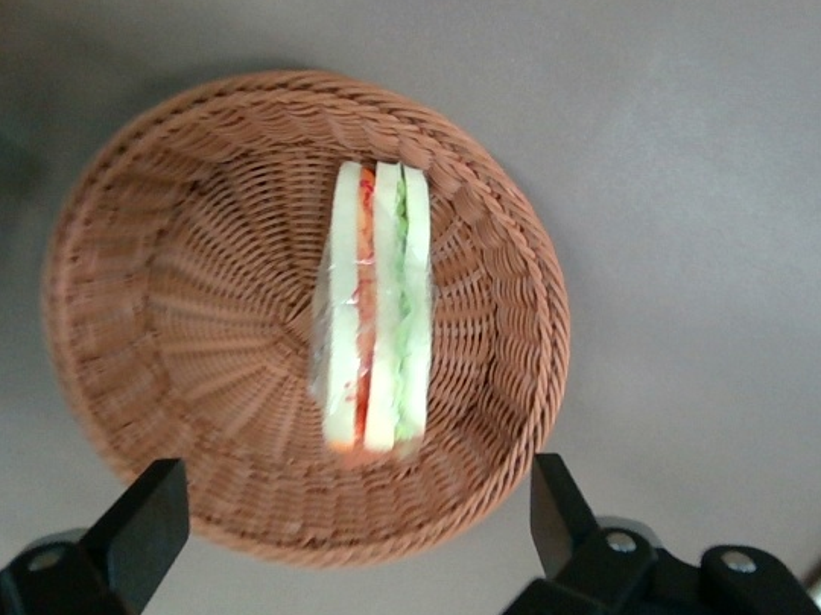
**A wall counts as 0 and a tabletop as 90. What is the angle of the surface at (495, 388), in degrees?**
28 degrees

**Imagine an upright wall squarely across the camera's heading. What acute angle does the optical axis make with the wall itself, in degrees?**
20 degrees

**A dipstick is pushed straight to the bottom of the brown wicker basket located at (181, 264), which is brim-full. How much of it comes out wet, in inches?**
1.7 inches

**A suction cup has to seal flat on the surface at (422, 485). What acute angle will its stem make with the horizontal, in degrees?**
29 degrees

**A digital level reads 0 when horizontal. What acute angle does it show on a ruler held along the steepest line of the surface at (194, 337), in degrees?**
6 degrees

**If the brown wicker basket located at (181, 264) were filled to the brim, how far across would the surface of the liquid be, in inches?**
10.8 inches

